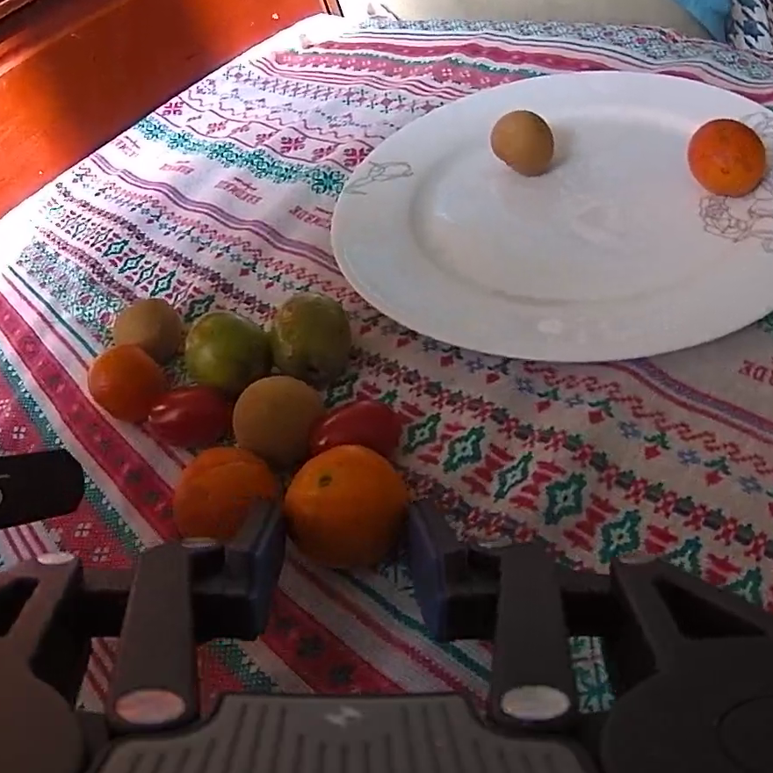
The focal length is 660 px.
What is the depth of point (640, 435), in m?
0.163
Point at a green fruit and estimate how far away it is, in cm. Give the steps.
Position in the image: (226, 350)
Edge pixels: (185, 337), (269, 368)
Size in pixels = sqrt((269 - 185)^2 + (368 - 337)^2) = 90 px
Actual size: about 3.2 cm
Depth = focal length * actual size / size in pixels = 660 * 3.2 / 90 = 23.5 cm
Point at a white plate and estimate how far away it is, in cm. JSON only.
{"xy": [606, 255], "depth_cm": 21.2}
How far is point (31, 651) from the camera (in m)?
0.062
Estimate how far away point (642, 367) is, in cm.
17.6
